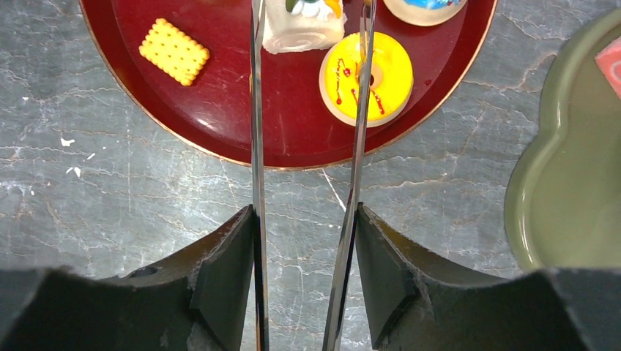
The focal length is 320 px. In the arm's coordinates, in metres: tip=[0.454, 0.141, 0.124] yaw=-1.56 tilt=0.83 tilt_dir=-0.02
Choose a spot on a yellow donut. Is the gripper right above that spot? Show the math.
Yellow donut: at (391, 69)
Where the gripper would land: (303, 188)
Gap right in the picture ≈ 0.062 m
Gap up in the picture ≈ 0.087 m
Picture right, in the arm's axes = (cos(yaw), sin(yaw)) = (cos(-1.56), sin(-1.56)) = (0.011, -1.000)
Picture up, in the arm's axes = (-sin(yaw), cos(yaw)) = (1.000, 0.011)
Move = gap right × picture right + gap up × picture up = 0.062 × (0.011, -1.000) + 0.087 × (1.000, 0.011) = (0.088, -0.061) m
New position = tip + move = (0.454, 0.141) + (0.088, -0.061) = (0.542, 0.080) m
Distance to move = √(0.088² + (-0.061)²) = 0.107 m
Lined up (within 0.02 m)? 0.107 ≥ 0.02, so no
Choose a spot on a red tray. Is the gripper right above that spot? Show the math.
Red tray: at (201, 111)
Where the gripper would land: (303, 188)
Gap right in the picture ≈ -0.080 m
Gap up in the picture ≈ 0.063 m
Picture right, in the arm's axes = (cos(yaw), sin(yaw)) = (cos(-1.56), sin(-1.56)) = (0.011, -1.000)
Picture up, in the arm's axes = (-sin(yaw), cos(yaw)) = (1.000, 0.011)
Move = gap right × picture right + gap up × picture up = -0.080 × (0.011, -1.000) + 0.063 × (1.000, 0.011) = (0.062, 0.081) m
New position = tip + move = (0.454, 0.141) + (0.062, 0.081) = (0.516, 0.222) m
Distance to move = √(0.062² + 0.081²) = 0.102 m
Lined up (within 0.02 m)? 0.102 ≥ 0.02, so no
